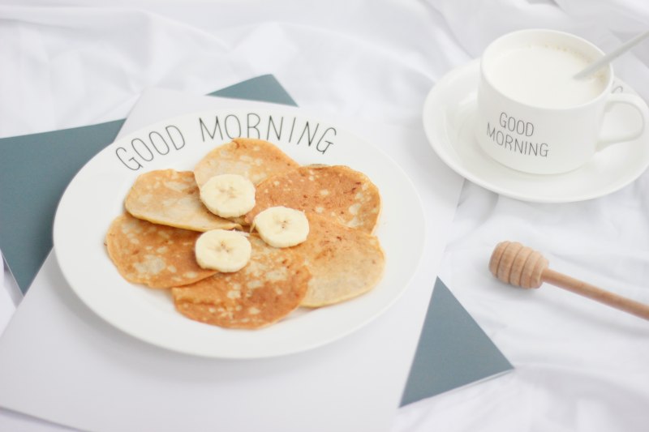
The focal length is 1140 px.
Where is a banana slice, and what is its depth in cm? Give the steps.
Location: (281, 226)
Edge pixels: (252, 223), (308, 229)
Size in pixels = sqrt((308 - 252)^2 + (229 - 223)^2) = 56 px
Real size ≈ 3.8 cm
Depth = focal length * real size / size in pixels = 1140 * 3.8 / 56 = 77.4 cm
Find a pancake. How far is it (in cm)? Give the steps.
Location: (247, 291)
Edge pixels: (181, 312), (307, 271)
Size in pixels = sqrt((307 - 181)^2 + (312 - 271)^2) = 133 px
Real size ≈ 8.6 cm
Depth = focal length * real size / size in pixels = 1140 * 8.6 / 133 = 73.7 cm
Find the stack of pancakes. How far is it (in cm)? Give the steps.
Location: (269, 267)
Edge pixels: (106, 237), (376, 237)
Size in pixels = 376 - 106 = 270 px
Real size ≈ 18.3 cm
Depth = focal length * real size / size in pixels = 1140 * 18.3 / 270 = 77.3 cm
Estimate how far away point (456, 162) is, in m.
0.858
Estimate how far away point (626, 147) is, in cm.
87.1
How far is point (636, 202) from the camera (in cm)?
85.2
